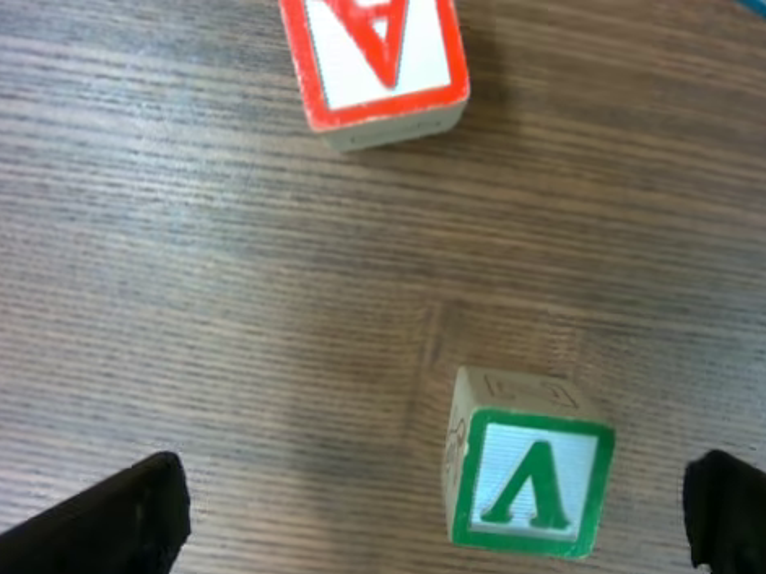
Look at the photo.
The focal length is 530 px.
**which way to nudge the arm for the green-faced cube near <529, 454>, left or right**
Right, that's it.

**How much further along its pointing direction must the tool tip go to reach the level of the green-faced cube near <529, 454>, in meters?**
0.007 meters more.

